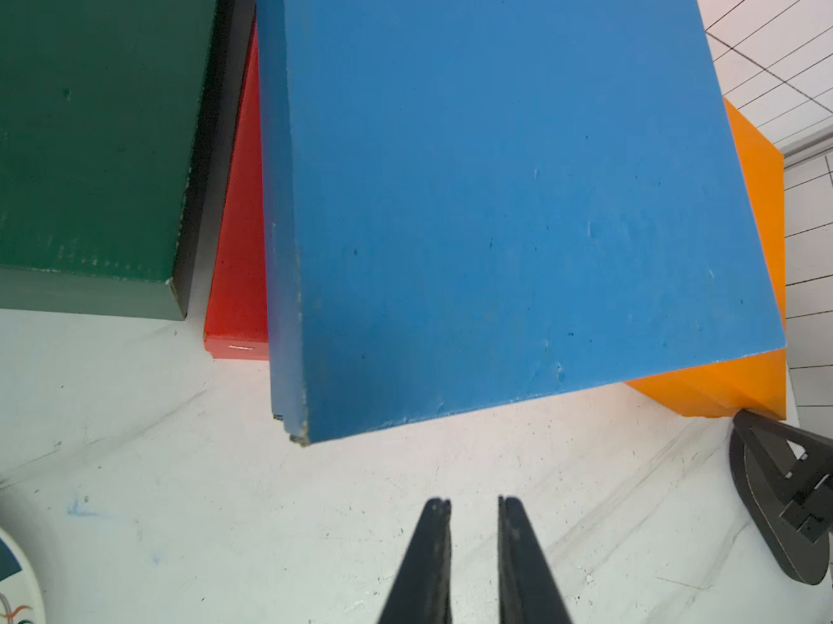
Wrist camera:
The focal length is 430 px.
| tool tip to the green box at pixel (12, 90) along axis | 140 mm |
| offset from gripper axis to the green box at pixel (12, 90) | left by 196 mm; up by 70 mm |
